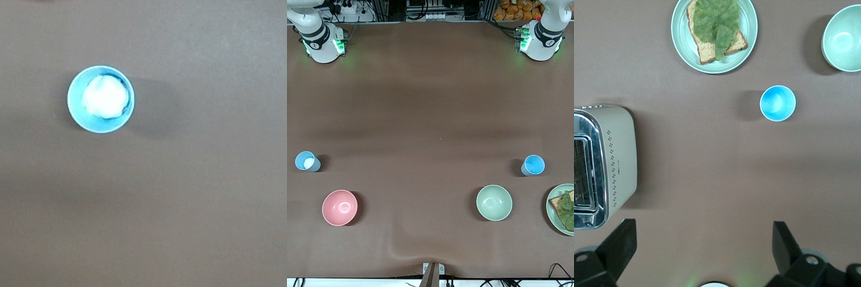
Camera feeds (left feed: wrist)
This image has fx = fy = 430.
direct distance the paler cup at (99, 97)–point (246, 83) (cm) = 18.9
the paler cup at (99, 97) observed depth (cm) = 54.9
range to point (182, 271) (cm) = 60.5
lens-to-point (246, 83) distance (cm) = 56.1
range to point (190, 195) (cm) = 58.7
